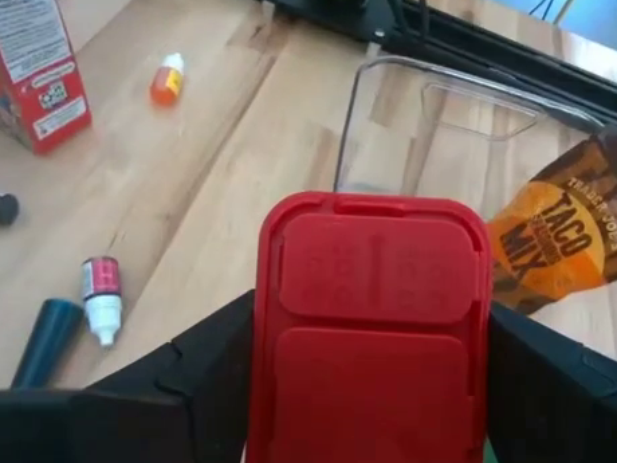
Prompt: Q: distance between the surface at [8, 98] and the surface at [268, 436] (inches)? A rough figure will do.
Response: 11 in

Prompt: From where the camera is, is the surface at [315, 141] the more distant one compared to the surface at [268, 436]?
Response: Yes

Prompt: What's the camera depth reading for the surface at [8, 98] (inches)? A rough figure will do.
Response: 10 in

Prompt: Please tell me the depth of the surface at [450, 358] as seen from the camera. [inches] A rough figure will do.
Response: 3 in

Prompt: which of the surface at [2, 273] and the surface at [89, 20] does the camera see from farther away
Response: The surface at [89, 20]

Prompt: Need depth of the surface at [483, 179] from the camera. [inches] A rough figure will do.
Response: 14 in

